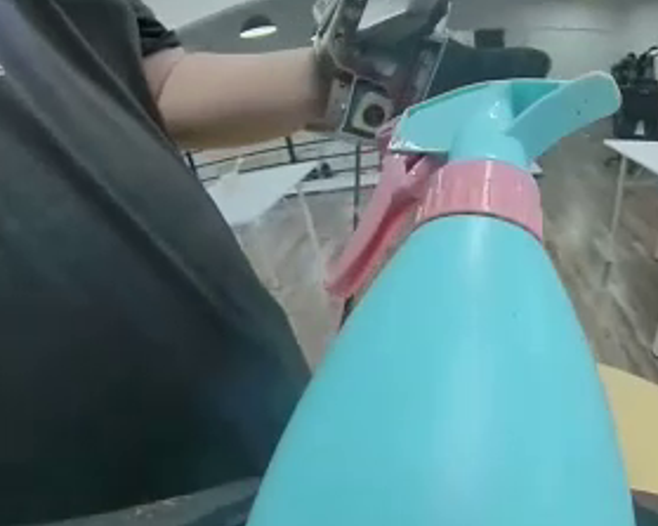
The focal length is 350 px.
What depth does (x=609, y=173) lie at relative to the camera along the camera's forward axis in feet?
10.179

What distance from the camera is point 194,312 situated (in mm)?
215

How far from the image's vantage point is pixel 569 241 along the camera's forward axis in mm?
2140

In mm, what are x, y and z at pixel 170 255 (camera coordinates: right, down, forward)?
(-92, -5, 212)

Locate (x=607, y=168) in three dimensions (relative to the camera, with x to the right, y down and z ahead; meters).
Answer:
(3.112, -1.215, 3.250)

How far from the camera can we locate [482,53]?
0.766 ft

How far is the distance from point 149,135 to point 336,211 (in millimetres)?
3420

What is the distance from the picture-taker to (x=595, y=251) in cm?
196.0

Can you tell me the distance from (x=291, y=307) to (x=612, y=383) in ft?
6.631

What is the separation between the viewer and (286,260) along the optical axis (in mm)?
2912

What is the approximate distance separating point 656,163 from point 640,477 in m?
1.454

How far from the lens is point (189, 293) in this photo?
21.6 cm

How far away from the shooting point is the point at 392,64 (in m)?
0.241

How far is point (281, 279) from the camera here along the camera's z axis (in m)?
2.667

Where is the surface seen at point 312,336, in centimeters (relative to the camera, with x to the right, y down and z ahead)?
(-10.0, 40.3, 200.7)

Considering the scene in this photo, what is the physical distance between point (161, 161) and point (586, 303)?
6.601 ft
